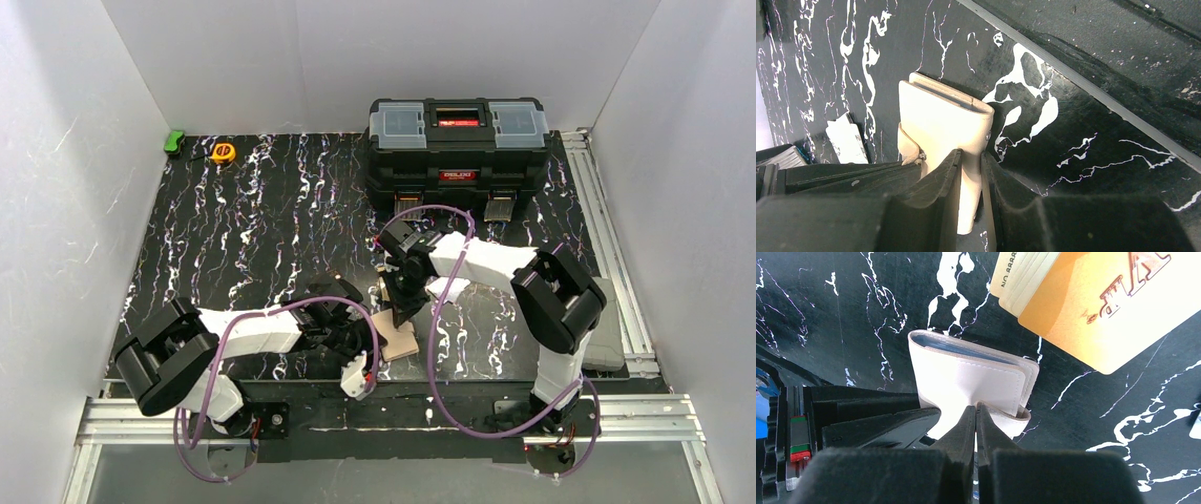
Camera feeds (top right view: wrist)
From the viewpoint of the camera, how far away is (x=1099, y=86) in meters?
0.110

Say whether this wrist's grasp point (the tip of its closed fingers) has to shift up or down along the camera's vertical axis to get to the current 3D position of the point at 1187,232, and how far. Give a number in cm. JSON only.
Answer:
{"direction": "down", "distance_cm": 2.7}

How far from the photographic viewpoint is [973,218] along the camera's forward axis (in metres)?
0.173

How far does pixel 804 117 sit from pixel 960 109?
361 mm

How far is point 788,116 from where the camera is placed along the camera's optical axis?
0.435 meters

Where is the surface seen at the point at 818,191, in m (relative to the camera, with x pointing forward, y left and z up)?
(0.131, 0.091, -0.037)

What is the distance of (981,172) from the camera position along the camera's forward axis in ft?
0.470

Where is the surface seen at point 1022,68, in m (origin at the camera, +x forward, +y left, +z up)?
(0.117, -0.025, 0.031)

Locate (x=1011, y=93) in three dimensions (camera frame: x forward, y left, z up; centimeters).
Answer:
(12.5, -2.0, 1.9)

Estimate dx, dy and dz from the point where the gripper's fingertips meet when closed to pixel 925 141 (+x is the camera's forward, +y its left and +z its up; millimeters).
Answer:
(15, 33, 8)

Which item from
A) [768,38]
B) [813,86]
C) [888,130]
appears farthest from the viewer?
[768,38]

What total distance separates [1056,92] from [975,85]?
0.159 feet

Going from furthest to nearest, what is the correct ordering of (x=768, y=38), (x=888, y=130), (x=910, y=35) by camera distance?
(x=768, y=38) > (x=888, y=130) > (x=910, y=35)

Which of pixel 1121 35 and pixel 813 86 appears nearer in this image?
pixel 1121 35

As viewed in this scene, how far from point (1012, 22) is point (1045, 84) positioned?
0.045 metres

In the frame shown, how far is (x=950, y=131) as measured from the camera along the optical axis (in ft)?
0.481

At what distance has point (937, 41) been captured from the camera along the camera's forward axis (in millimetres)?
147

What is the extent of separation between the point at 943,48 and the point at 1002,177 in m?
0.093

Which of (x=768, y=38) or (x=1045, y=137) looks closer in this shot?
(x=1045, y=137)

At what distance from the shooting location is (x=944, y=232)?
70 millimetres

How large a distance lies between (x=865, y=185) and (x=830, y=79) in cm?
18.1

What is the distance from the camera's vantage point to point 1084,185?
11.6 centimetres

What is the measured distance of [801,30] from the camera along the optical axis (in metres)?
0.272

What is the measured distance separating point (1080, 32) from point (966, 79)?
0.067 meters

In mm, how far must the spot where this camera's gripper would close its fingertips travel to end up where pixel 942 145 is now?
22

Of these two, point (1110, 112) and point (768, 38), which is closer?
point (1110, 112)

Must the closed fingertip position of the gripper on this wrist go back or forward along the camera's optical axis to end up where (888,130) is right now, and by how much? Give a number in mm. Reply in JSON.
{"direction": "forward", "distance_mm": 69}
